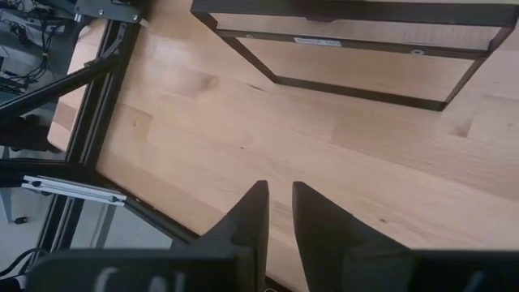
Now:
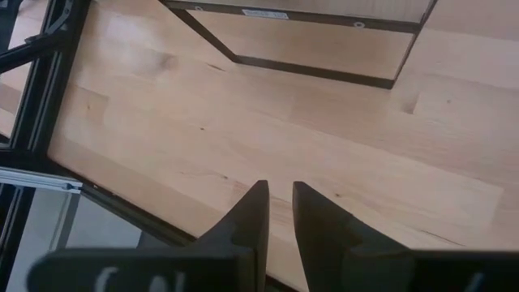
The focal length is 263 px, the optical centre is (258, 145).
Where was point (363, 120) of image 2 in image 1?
[411, 143]
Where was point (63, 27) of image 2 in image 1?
[116, 52]
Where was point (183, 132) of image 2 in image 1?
[223, 150]
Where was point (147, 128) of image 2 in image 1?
[188, 146]
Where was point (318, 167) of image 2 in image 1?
[361, 190]
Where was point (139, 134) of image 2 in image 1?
[181, 151]
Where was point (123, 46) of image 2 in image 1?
[168, 68]
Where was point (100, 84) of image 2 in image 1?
[145, 103]
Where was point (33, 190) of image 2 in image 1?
[83, 201]
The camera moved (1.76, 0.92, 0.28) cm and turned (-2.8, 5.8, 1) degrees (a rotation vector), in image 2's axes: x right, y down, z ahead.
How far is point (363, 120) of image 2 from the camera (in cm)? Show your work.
In image 1: (411, 143)
Lens distortion: small
Corrected for the turn = (411, 143) rotated by (2.8, -5.8, -1) degrees = (377, 128)
Parallax in x = 377 - 363 = 14 px
Pixels from centre = 377 - 258 = 119 px
Depth = (focal length · move right - pixels from centre · move ahead) / parallax = (263 · 1.76 - 119 · 0.28) / 14 = (462.88 - 33.32) / 14 = 429.56 / 14 = 30.7 cm
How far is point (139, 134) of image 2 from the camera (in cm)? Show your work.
In image 1: (181, 151)
Lens distortion: small
Corrected for the turn = (181, 151) rotated by (2.8, -5.8, -1) degrees = (151, 140)
Parallax in x = 151 - 139 = 12 px
Pixels from centre = 151 - 258 = -107 px
Depth = (focal length · move right - pixels from centre · move ahead) / parallax = (263 · 1.76 - (-107) · 0.28) / 12 = (462.88 - (-29.96)) / 12 = 492.84 / 12 = 41.1 cm
